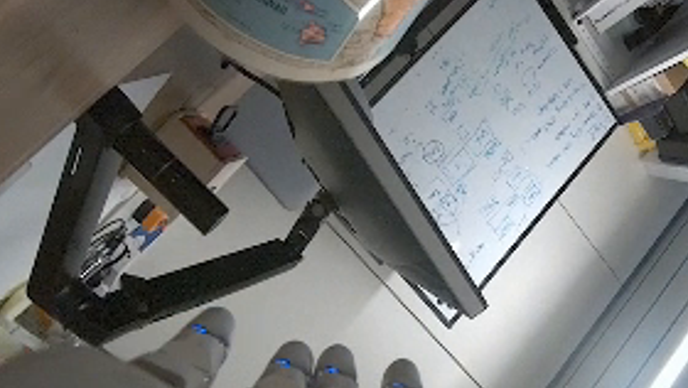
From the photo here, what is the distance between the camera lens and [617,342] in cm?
223.2

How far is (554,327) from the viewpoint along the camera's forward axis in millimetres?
2431

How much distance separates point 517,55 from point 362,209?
5.790ft

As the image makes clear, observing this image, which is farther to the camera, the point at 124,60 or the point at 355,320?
the point at 355,320

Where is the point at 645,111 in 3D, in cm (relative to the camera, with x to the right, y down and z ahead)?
(131.3, -34.2, 224.7)

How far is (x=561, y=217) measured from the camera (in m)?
2.499

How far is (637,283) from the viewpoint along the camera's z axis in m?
2.419

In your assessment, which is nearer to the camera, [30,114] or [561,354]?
[30,114]

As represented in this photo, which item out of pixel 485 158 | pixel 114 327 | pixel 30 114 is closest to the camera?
pixel 30 114

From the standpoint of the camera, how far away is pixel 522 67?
7.307 ft

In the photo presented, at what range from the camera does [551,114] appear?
223.1cm

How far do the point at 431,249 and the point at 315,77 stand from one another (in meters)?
0.256

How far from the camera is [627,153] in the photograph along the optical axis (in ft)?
8.496

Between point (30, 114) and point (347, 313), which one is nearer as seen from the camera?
point (30, 114)

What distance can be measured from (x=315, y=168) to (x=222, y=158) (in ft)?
1.124

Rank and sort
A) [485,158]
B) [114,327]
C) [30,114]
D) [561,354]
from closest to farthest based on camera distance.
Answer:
1. [30,114]
2. [114,327]
3. [485,158]
4. [561,354]

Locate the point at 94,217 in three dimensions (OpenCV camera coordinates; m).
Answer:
(-0.257, 0.031, 0.662)

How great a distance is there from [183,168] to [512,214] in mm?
1809

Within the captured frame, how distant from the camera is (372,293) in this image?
2.313 meters

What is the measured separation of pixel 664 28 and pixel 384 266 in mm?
1471

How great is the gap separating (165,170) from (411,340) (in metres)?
1.896

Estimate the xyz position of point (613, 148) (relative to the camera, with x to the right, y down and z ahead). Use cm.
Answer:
(134.4, -22.0, 257.8)

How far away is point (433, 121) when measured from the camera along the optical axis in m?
2.162
